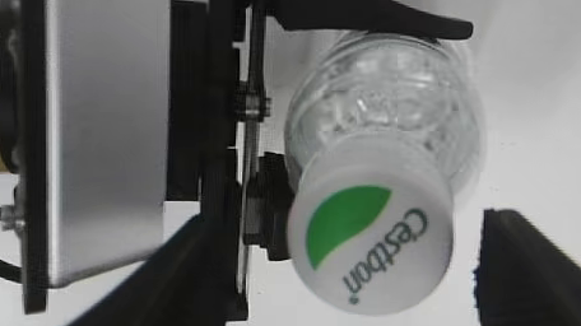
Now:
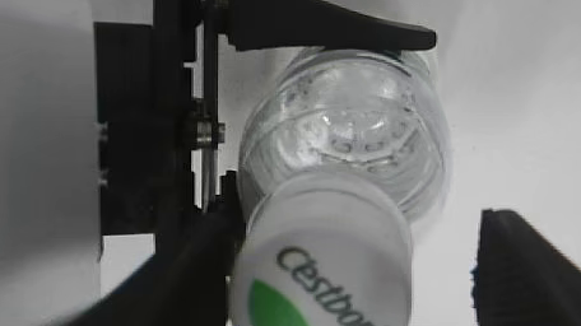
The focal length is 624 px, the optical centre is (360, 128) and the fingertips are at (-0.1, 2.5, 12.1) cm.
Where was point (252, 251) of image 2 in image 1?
[310, 195]
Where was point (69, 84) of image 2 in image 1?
[147, 39]
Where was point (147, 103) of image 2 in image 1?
[201, 75]
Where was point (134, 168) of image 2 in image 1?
[188, 135]
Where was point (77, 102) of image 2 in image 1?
[153, 58]
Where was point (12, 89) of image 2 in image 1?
[97, 39]
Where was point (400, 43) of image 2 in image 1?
[437, 32]
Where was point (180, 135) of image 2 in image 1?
[230, 106]
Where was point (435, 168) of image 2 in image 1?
[470, 149]
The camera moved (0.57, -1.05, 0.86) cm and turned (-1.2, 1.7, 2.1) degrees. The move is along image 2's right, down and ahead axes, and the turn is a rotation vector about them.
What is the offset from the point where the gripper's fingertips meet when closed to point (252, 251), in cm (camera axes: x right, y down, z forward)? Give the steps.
In image 1: (310, 195)
Lens distortion: small
With the camera's turn undone = (310, 195) rotated by (1.2, -1.7, -2.1) degrees = (294, 184)
Disparity in y = 184 - 251 = -67 px
Pixels from centre = 184 - 128 = 56 px
Depth = (focal length * move down - pixels from centre * move ahead) / disparity = (624 * (-1.05) - 56 * 0.86) / (-67) = (-655.2 - 48.16) / (-67) = -703.36 / (-67) = 10.5 cm
Right of the camera = (x - centre x) * depth / focal length = (252 - 360) * 10.5 / 624 = -1.8 cm
Down from the camera = (y - centre y) * depth / focal length = (251 - 128) * 10.5 / 624 = 2.1 cm
From the fingertips = (right, down, depth) - fingertips = (-1.8, 2.1, 10.5) - (-0.1, 2.5, 12.1) = (-1.7, -0.4, -1.6) cm
Would the fingertips close on that exact spot? maybe
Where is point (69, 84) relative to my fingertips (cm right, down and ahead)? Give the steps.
In image 1: (147, 39)
Lens distortion: small
With the camera's turn undone = (147, 39) rotated by (1.2, -1.7, -2.1) degrees = (122, 33)
Disparity in x = 122 - 69 = 53 px
Pixels from centre = 122 - 360 = -238 px
Depth = (focal length * move right - pixels from centre * move ahead) / disparity = (624 * 0.57 - (-238) * 0.86) / 53 = (355.68 - (-204.68)) / 53 = 560.36 / 53 = 10.6 cm
Right of the camera = (x - centre x) * depth / focal length = (69 - 360) * 10.6 / 624 = -4.9 cm
Down from the camera = (y - centre y) * depth / focal length = (84 - 128) * 10.6 / 624 = -0.7 cm
From the fingertips = (right, down, depth) - fingertips = (-4.9, -0.7, 10.6) - (-0.1, 2.5, 12.1) = (-4.8, -3.2, -1.5) cm
Would the fingertips close on that exact spot? no
